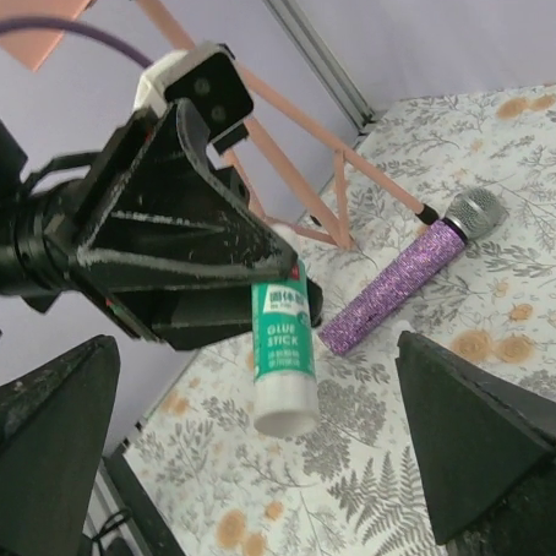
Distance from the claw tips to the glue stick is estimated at 1.5 cm.
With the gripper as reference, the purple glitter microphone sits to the right.
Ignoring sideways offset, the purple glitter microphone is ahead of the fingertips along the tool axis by 28.0 cm.
